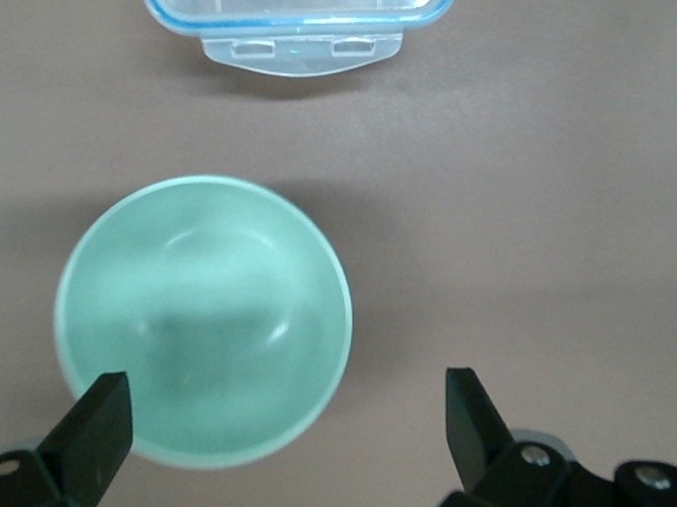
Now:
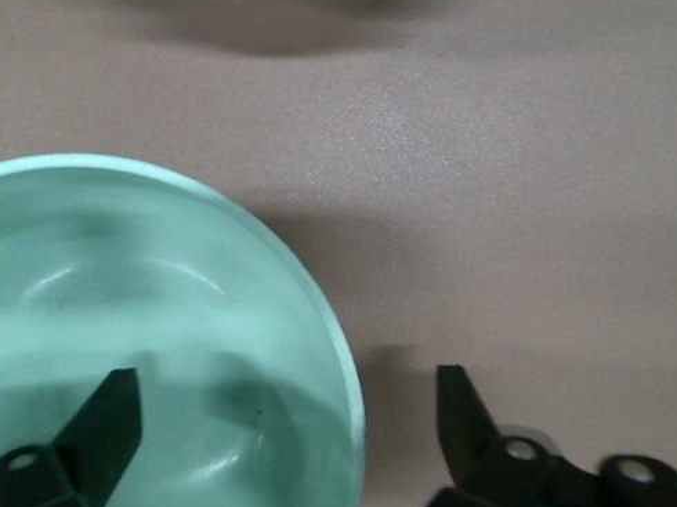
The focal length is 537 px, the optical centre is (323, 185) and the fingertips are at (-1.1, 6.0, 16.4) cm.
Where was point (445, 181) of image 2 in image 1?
[398, 170]
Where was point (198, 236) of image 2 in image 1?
[257, 215]
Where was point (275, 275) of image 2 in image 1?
[300, 232]
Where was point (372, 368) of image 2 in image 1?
[361, 287]
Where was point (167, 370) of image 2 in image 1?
[240, 293]
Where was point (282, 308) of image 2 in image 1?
[305, 252]
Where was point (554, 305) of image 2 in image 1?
[471, 245]
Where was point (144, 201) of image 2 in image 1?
[229, 198]
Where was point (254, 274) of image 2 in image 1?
[289, 235]
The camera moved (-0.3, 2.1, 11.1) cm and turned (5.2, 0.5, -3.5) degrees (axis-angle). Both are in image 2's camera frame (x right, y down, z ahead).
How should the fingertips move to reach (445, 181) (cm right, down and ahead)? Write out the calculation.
Match in image 1: (398, 170)
Lens distortion: small
Corrected for the turn = (398, 170) rotated by (-5.2, -0.5, 3.5) degrees = (393, 223)
Disparity in x = 393 - 445 = -52 px
Pixels from centre = 393 - 323 = 70 px
Depth = (focal length * move right - pixels from centre * move ahead) / disparity = (537 * (-0.3) - 70 * 11.1) / (-52) = (-161.1 - 777) / (-52) = -938.1 / (-52) = 18.0 cm
Right of the camera = (x - centre x) * depth / focal length = (445 - 323) * 18.0 / 537 = 4.1 cm
Down from the camera = (y - centre y) * depth / focal length = (181 - 185) * 18.0 / 537 = -0.1 cm
From the fingertips = (right, down, depth) - fingertips = (4.1, -0.1, 18.0) - (-1.1, 6.0, 16.4) = (5.2, -6.1, 1.6) cm
Between the fingers? no
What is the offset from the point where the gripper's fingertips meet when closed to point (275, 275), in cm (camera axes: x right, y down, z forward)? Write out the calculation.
Match in image 1: (300, 232)
Lens distortion: small, but the shift is too small to rely on once the turn is undone
Estimated depth ~ 15.9 cm
Right of the camera = (x - centre x) * depth / focal length = (275 - 323) * 15.9 / 537 = -1.4 cm
Down from the camera = (y - centre y) * depth / focal length = (275 - 185) * 15.9 / 537 = 2.7 cm
From the fingertips = (right, down, depth) - fingertips = (-1.4, 2.7, 15.9) - (-1.1, 6.0, 16.4) = (-0.3, -3.3, -0.5) cm
Between the fingers? no
